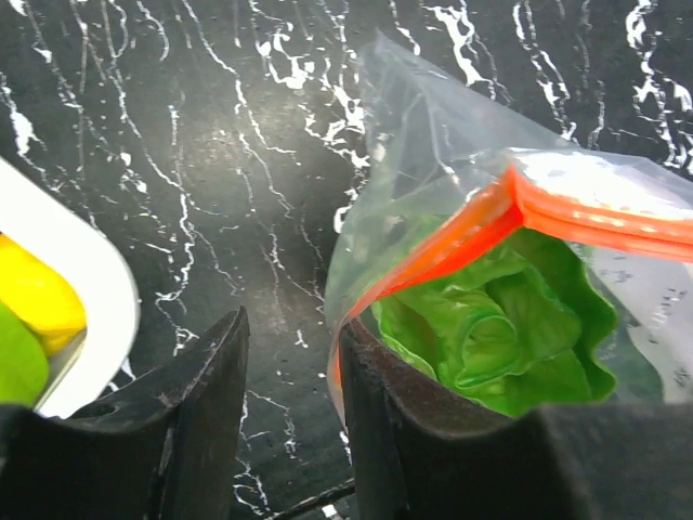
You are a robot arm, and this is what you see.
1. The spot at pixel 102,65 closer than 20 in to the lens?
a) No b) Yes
b) Yes
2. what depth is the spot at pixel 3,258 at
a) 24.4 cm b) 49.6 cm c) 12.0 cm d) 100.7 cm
a) 24.4 cm
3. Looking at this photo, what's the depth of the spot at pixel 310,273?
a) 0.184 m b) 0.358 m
b) 0.358 m
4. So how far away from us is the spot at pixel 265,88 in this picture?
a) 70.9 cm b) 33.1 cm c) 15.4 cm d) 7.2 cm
b) 33.1 cm
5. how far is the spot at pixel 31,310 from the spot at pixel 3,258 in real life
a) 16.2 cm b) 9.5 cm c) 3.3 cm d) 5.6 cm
c) 3.3 cm
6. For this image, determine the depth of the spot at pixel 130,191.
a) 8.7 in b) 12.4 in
b) 12.4 in
